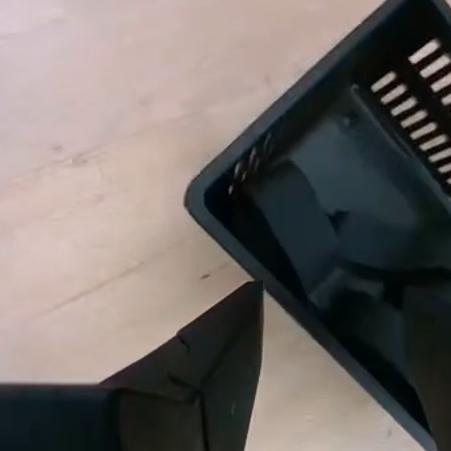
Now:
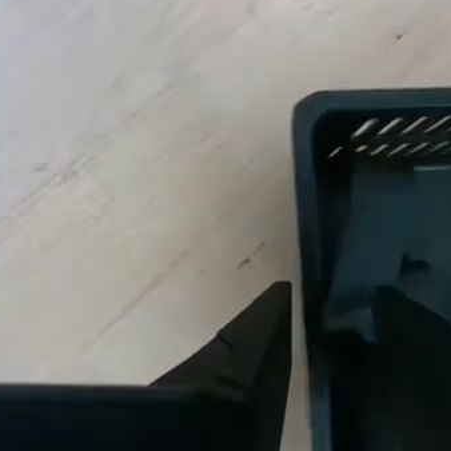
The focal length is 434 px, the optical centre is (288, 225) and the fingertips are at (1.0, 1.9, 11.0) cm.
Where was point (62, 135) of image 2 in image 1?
[84, 129]
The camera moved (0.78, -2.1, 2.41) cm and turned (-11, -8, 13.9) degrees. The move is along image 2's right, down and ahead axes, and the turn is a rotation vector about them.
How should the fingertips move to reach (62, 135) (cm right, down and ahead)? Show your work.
In image 1: (84, 129)
Lens distortion: small
Without the rotation = (84, 129) rotated by (11, 8, -13.9) degrees = (119, 92)
Shift in x = 119 - 62 = 57 px
Pixels from centre = 119 - 288 = -169 px
Depth = (focal length × move right - pixels from centre × move ahead) / shift = (434 × 0.78 - (-169) × 2.41) / 57 = (338.52 - (-407.29)) / 57 = 745.81 / 57 = 13.1 cm
Right of the camera = (x - centre x) × depth / focal length = (62 - 288) × 13.1 / 434 = -6.8 cm
Down from the camera = (y - centre y) × depth / focal length = (135 - 225) × 13.1 / 434 = -2.7 cm
From the fingertips = (right, down, depth) - fingertips = (-6.8, -2.7, 13.1) - (1.0, 1.9, 11.0) = (-7.8, -4.6, 2.1) cm
Between the fingers? no
